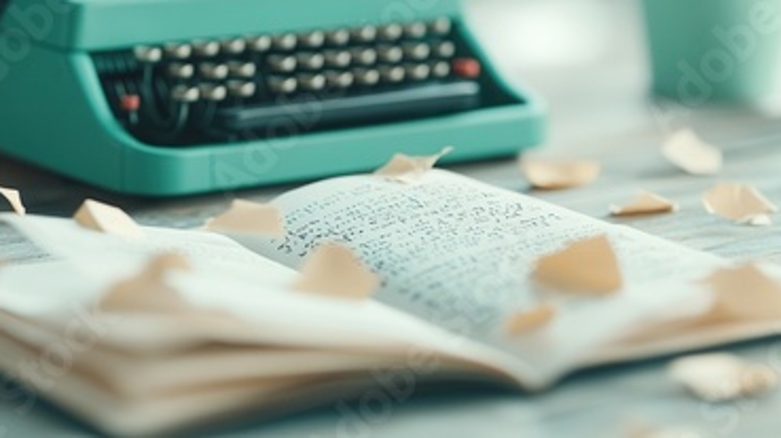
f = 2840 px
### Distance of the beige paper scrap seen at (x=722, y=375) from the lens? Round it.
approx. 1.2 metres

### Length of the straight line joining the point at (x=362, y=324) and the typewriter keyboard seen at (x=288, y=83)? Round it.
approx. 0.4 metres

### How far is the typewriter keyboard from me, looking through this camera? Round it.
approx. 1.5 metres

